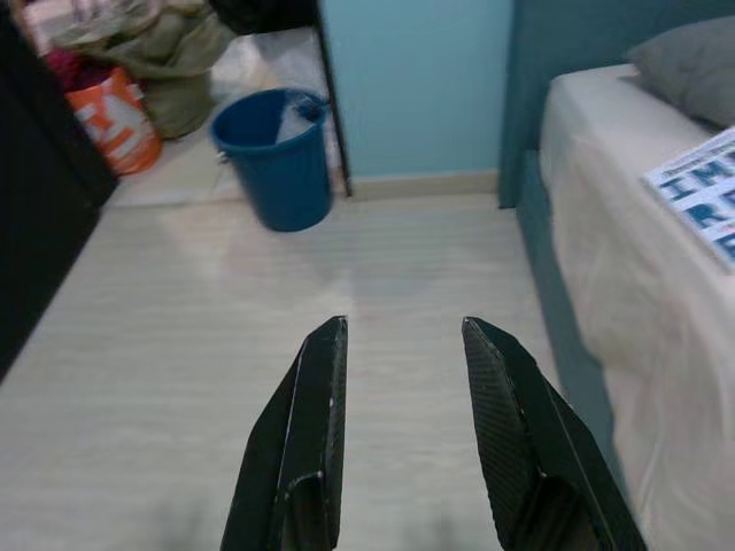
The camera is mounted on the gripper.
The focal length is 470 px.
lens-to-spot at (531,287) distance	102.8 cm
farthest of the spot at (296,47) and the spot at (154,427)	The spot at (296,47)
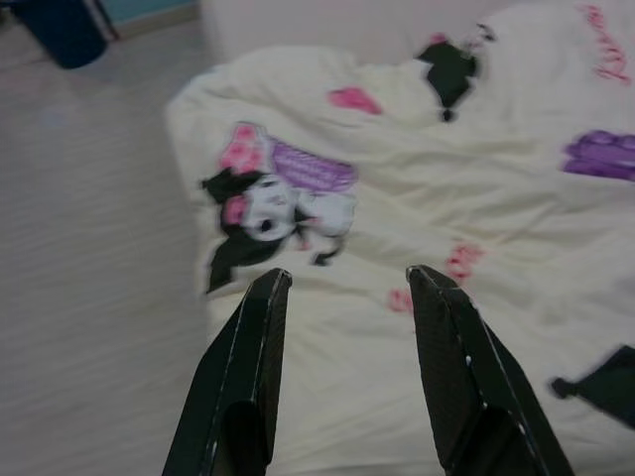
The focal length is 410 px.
lens-to-spot at (464,117) distance	52.6 cm
farthest of the spot at (491,265) and the spot at (246,332)	The spot at (491,265)
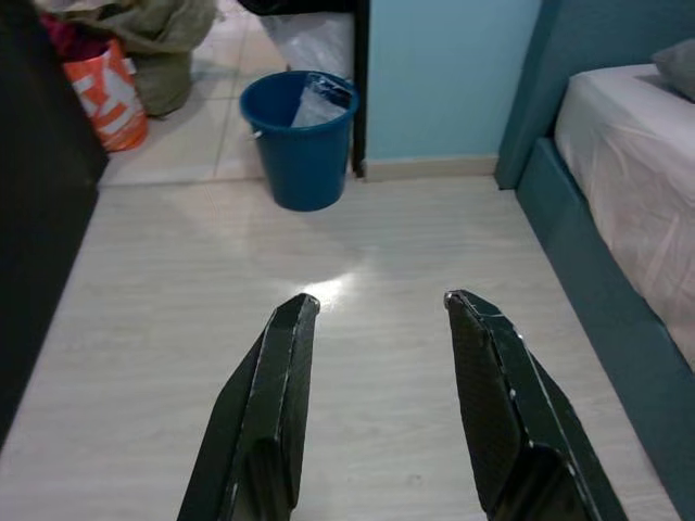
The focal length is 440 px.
lens-to-spot at (557,392) distance	7.5 cm
farthest of the spot at (153,369) and the spot at (313,212)	The spot at (313,212)
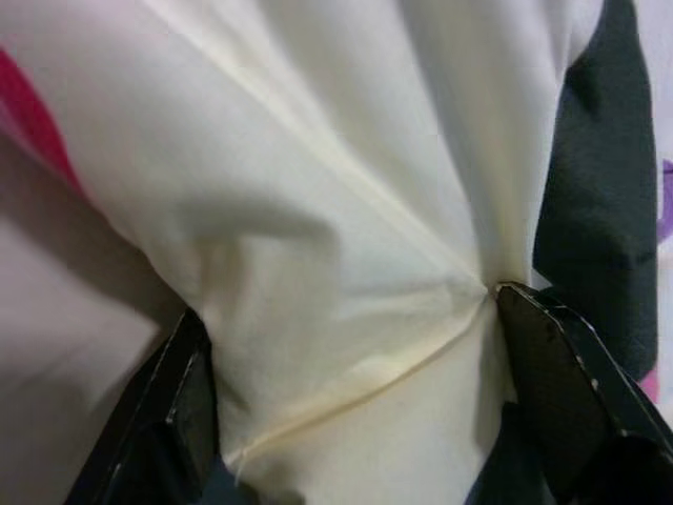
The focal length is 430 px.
lens-to-spot at (334,238) distance	7.2 cm
